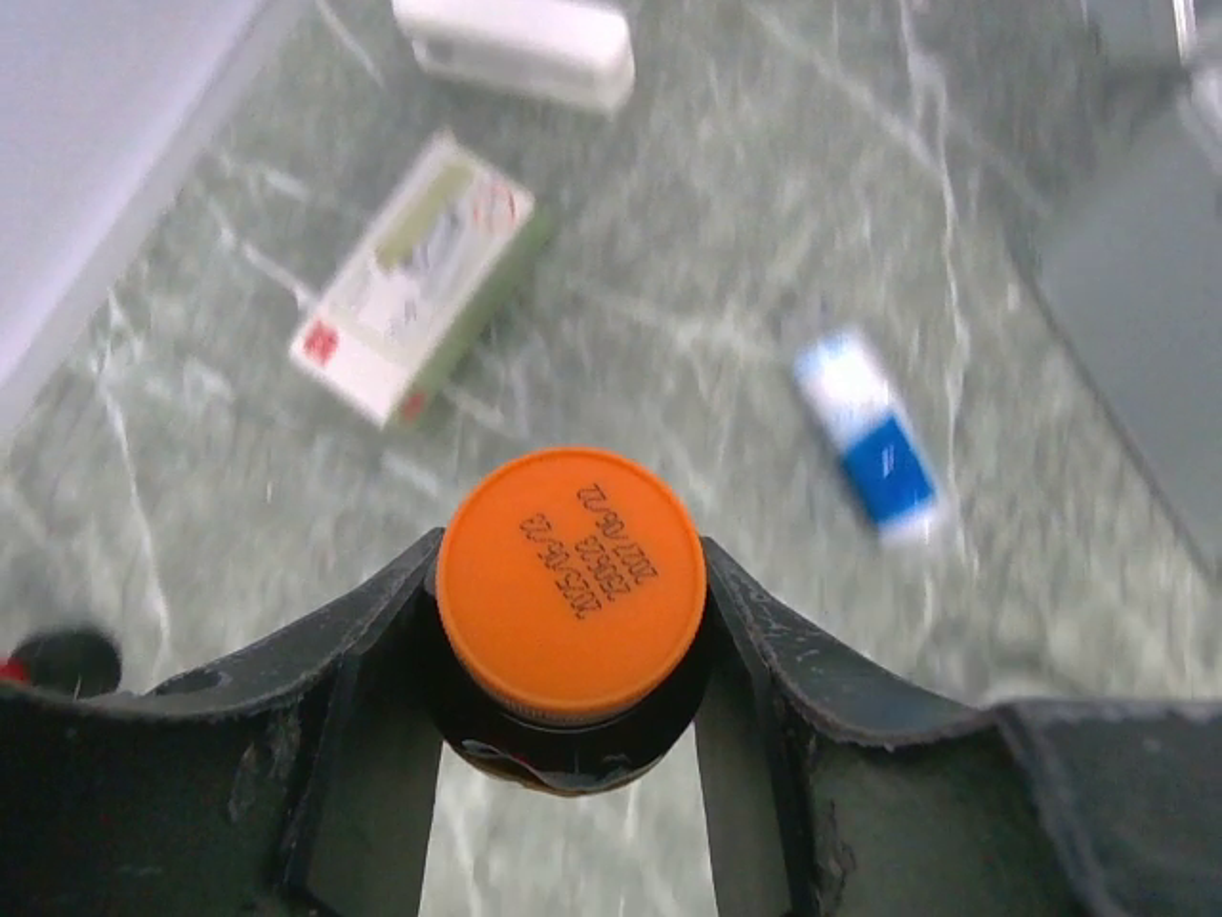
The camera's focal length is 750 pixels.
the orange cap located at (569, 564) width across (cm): 3.8
